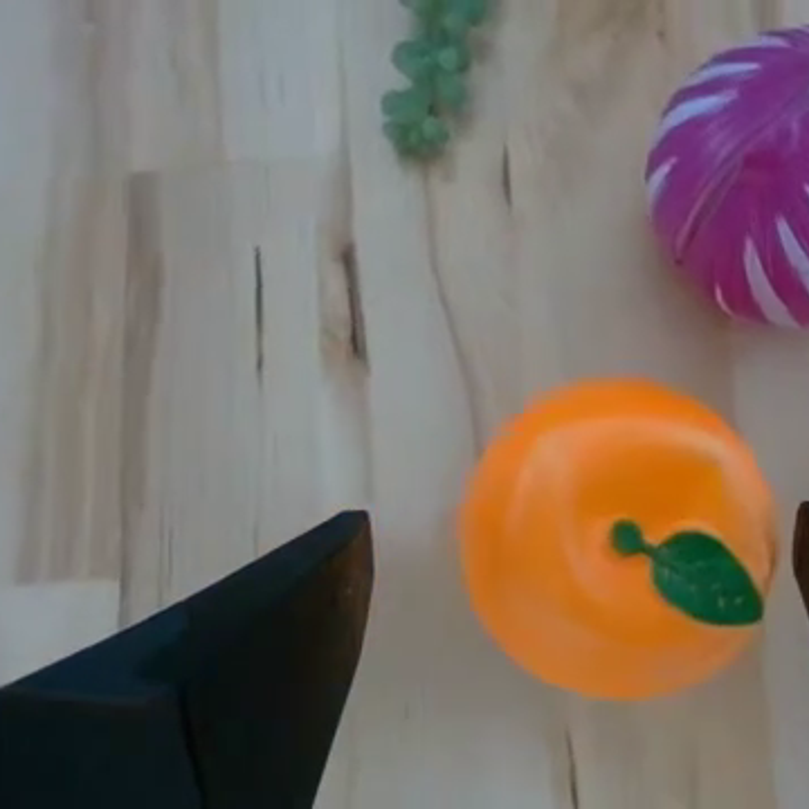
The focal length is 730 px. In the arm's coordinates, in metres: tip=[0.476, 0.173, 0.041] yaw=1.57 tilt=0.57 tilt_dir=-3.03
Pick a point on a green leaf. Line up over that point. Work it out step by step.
Green leaf: pixel (619, 535)
Where the gripper would land: (579, 539)
Offset right in the picture ≈ 0.006 m
Offset up in the picture ≈ 0.001 m
Picture right, in the arm's axes = (cos(yaw), sin(yaw)) = (cos(1.57), sin(1.57)) = (0.001, 1.000)
Picture up, in the arm's axes = (-sin(yaw), cos(yaw)) = (-1.000, 0.001)
Move = offset right · picture right + offset up · picture up = 0.006 · (0.001, 1.000) + 0.001 · (-1.000, 0.001) = (-0.001, 0.006) m
New position = tip + move = (0.476, 0.173) + (-0.001, 0.006) = (0.475, 0.179) m
Distance to move = √((-0.001)² + 0.006²) = 0.006 m
Lined up before moving (within 0.02 m)? 0.006 < 0.02, so yes
